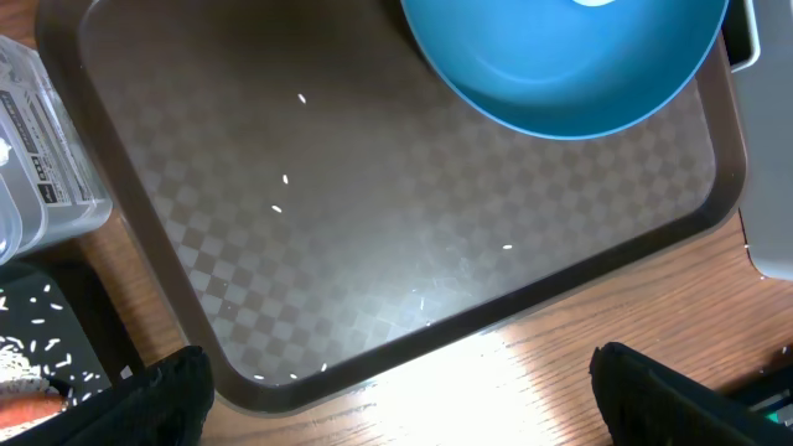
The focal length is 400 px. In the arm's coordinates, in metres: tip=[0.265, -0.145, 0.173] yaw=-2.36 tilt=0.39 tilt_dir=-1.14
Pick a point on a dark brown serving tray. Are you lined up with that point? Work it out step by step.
Dark brown serving tray: pixel (359, 223)
Where the gripper would land: (360, 249)
Offset right in the picture ~ 0.000 m
Offset up in the picture ~ 0.018 m
Picture right, in the arm's axes = (cos(yaw), sin(yaw)) = (cos(-2.36), sin(-2.36)) = (-0.710, -0.704)
Picture up, in the arm's axes = (-sin(yaw), cos(yaw)) = (0.704, -0.710)
Move = offset right * picture right + offset up * picture up = 0.000 * (-0.710, -0.704) + 0.018 * (0.704, -0.710) = (0.013, -0.013) m
New position = tip + move = (0.265, -0.145) + (0.013, -0.013) = (0.278, -0.158) m
Distance to move = sqrt(0.013**2 + (-0.013)**2) = 0.018 m
Lined up (within 0.02 m)? 0.018 < 0.02, so yes
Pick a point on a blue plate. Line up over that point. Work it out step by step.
Blue plate: pixel (568, 68)
Where the gripper would land: (360, 249)
Offset right in the picture ~ 0.142 m
Offset up in the picture ~ 0.126 m
Picture right, in the arm's axes = (cos(yaw), sin(yaw)) = (cos(-2.36), sin(-2.36)) = (-0.710, -0.704)
Picture up, in the arm's axes = (-sin(yaw), cos(yaw)) = (0.704, -0.710)
Move = offset right * picture right + offset up * picture up = 0.142 * (-0.710, -0.704) + 0.126 * (0.704, -0.710) = (-0.012, -0.189) m
New position = tip + move = (0.265, -0.145) + (-0.012, -0.189) = (0.253, -0.334) m
Distance to move = sqrt((-0.012)**2 + (-0.189)**2) = 0.189 m
Lined up before moving (within 0.02 m)? 0.189 >= 0.02, so no
